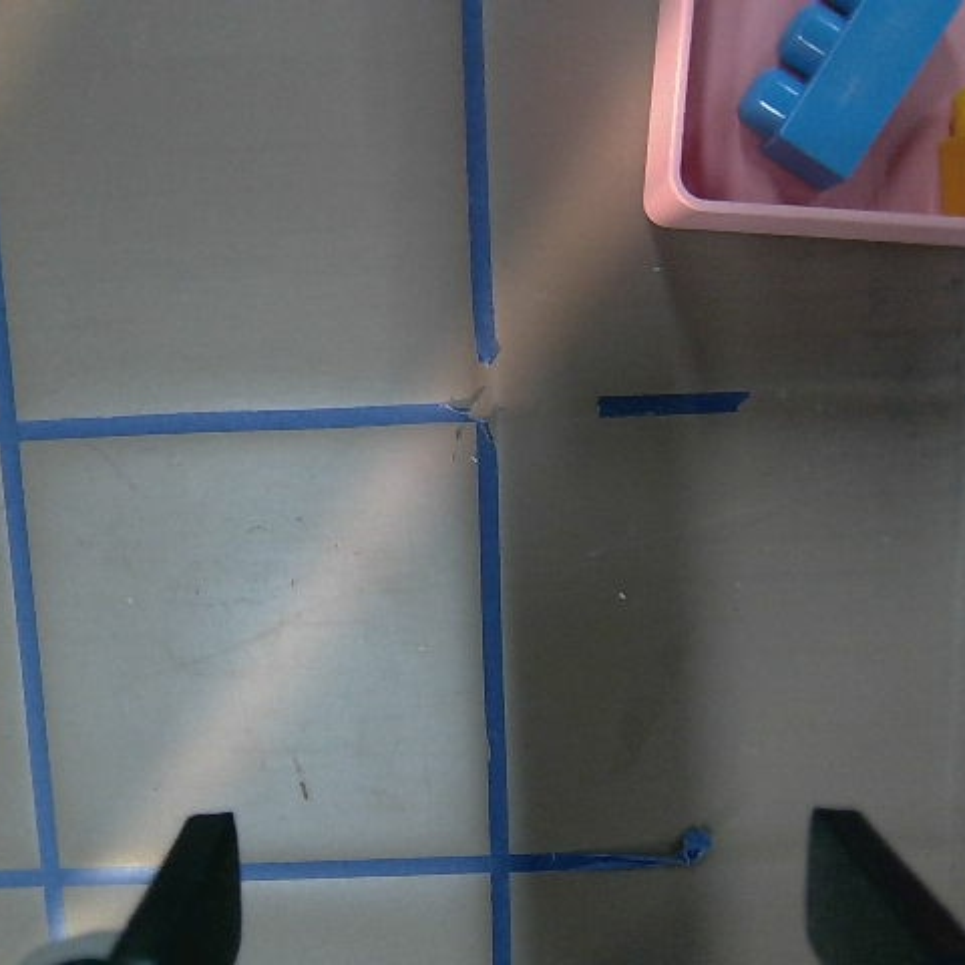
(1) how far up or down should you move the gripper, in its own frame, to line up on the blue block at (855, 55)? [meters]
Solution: Up by 0.220 m
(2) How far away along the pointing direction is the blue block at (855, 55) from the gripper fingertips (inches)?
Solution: Roughly 10.6 in
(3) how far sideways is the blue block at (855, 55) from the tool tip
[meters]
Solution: Right by 0.163 m
